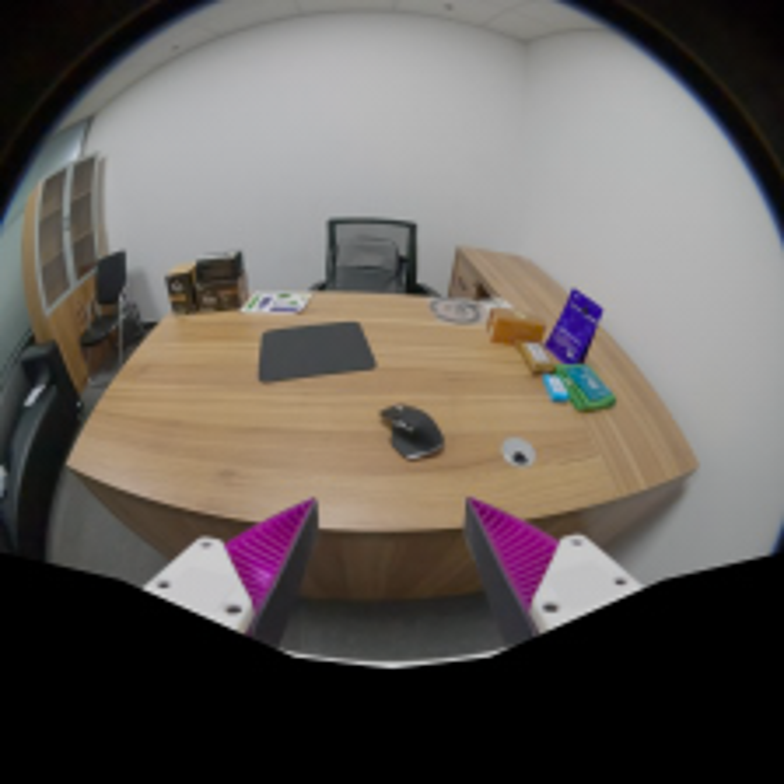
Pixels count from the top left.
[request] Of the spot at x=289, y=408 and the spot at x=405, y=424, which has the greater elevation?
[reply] The spot at x=405, y=424
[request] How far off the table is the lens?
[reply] Around 408 mm
